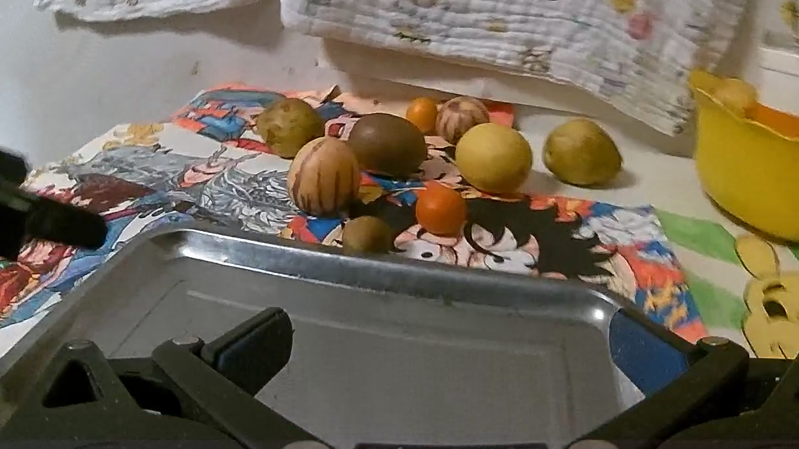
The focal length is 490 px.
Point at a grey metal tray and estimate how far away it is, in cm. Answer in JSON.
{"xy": [406, 350], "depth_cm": 23.1}
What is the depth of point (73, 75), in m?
0.618
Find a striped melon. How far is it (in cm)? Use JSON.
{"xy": [326, 175], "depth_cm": 32.1}
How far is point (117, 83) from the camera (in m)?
0.606
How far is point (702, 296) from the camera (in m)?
0.279
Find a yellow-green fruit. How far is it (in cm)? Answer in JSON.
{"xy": [494, 154], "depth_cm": 37.0}
